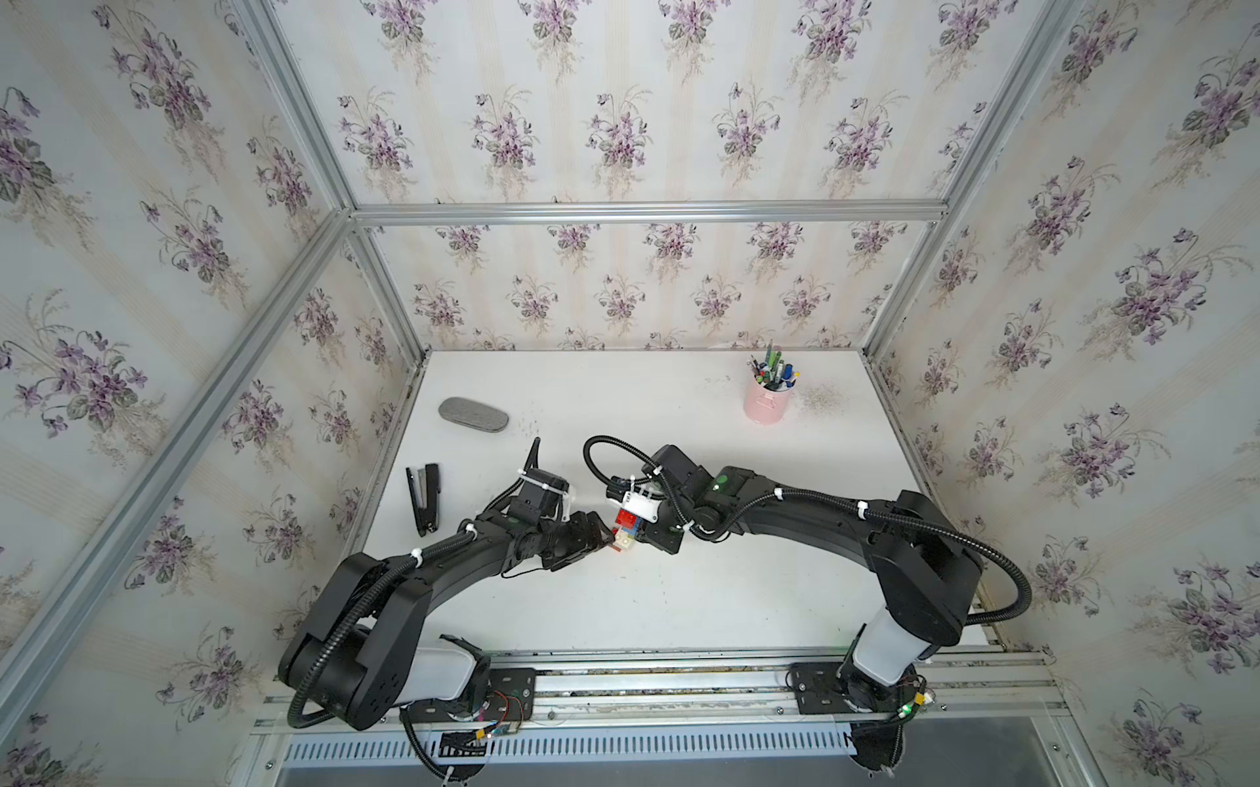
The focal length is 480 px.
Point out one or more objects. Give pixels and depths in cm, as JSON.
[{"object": "pens in cup", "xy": [772, 374], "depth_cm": 105.8}, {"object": "pink pen cup", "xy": [763, 404], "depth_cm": 102.4}, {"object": "grey oval eraser", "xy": [472, 413], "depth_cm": 104.7}, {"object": "black stapler", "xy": [425, 490], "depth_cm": 94.4}]
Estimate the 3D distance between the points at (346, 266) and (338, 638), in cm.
81.5
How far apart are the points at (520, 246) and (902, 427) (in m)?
0.974
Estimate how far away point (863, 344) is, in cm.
126.0
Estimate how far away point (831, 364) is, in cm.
123.1
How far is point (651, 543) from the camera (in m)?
0.741
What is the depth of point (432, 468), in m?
0.974
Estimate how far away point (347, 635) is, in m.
0.395
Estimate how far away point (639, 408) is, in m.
1.101
